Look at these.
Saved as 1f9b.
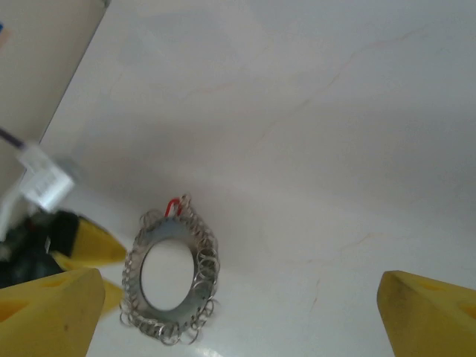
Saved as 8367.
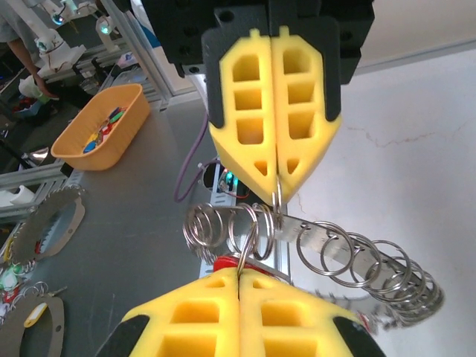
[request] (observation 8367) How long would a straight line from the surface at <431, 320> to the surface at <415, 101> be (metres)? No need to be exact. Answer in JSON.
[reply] {"answer_m": 0.36}
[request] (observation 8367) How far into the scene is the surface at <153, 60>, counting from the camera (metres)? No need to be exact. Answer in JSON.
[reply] {"answer_m": 0.70}
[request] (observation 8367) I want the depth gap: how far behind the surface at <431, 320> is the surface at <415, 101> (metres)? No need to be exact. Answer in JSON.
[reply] {"answer_m": 0.19}
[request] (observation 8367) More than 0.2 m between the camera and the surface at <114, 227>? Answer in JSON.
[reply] {"answer": true}
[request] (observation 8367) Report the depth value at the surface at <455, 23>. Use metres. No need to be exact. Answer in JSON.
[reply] {"answer_m": 0.60}
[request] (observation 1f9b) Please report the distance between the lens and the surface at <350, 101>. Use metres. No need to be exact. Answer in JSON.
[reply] {"answer_m": 0.31}
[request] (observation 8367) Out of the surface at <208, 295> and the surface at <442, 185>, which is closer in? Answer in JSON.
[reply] {"answer": "surface at <208, 295>"}
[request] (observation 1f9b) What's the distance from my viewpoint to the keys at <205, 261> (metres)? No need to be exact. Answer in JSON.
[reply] {"answer_m": 0.33}
